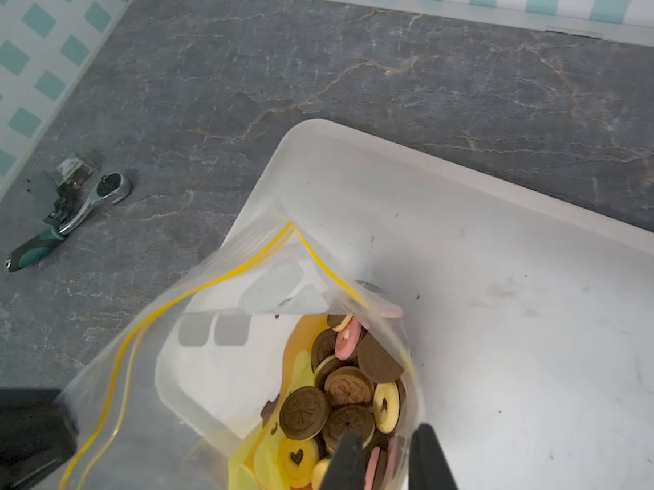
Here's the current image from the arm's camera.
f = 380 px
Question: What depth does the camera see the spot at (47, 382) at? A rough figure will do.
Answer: 41 cm from the camera.

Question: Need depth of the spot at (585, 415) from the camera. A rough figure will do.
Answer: Close to 23 cm.

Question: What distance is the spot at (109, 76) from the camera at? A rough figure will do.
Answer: The depth is 54 cm.

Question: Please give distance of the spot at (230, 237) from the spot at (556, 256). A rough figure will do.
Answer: ~28 cm

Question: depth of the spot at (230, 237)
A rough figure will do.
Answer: It's roughly 38 cm from the lens.

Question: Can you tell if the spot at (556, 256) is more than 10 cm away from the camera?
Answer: yes

